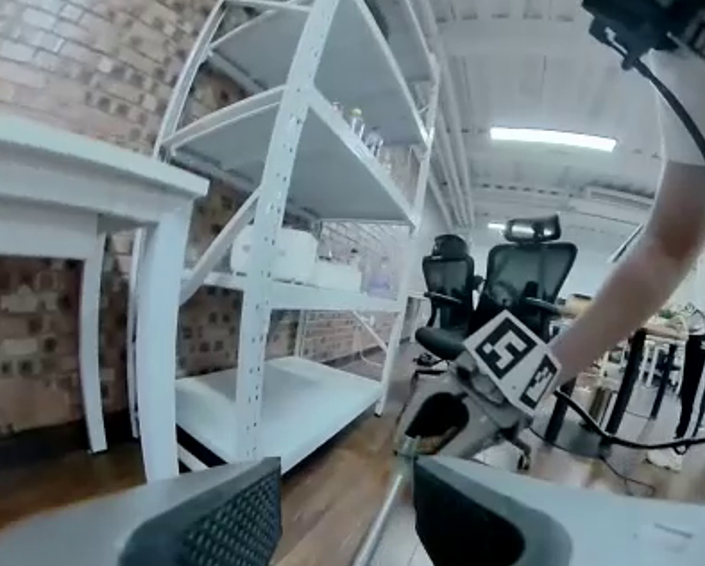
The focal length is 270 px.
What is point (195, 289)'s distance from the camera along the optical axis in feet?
1.861

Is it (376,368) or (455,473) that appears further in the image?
(376,368)

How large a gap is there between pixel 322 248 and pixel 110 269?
120.3 cm

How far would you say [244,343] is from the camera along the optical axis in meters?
0.465

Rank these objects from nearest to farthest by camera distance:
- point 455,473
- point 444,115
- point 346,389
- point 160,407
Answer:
1. point 455,473
2. point 160,407
3. point 346,389
4. point 444,115

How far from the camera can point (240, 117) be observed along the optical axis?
1.972 feet

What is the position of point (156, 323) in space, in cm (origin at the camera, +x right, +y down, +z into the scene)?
(-30.2, 5.2, 36.2)

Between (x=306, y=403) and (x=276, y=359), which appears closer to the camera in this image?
(x=306, y=403)

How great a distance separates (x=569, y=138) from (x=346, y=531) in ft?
10.626

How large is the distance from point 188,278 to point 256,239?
0.204 meters

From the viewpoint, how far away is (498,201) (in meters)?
4.744

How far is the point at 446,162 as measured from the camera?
3513mm

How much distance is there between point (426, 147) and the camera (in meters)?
1.309

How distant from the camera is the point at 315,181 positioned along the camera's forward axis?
98.1 centimetres

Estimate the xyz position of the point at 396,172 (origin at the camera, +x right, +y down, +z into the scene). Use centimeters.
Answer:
(44.2, -113.9, 273.4)

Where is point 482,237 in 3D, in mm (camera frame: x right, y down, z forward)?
(2888, -1088, 5785)

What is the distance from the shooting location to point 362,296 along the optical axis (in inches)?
34.27

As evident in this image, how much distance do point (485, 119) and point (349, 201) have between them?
3.028m

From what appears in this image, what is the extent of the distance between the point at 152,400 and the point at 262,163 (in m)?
0.824

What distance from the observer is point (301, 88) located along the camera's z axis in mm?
491

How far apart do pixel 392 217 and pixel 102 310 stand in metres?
1.203

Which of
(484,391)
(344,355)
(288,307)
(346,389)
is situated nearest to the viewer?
(484,391)
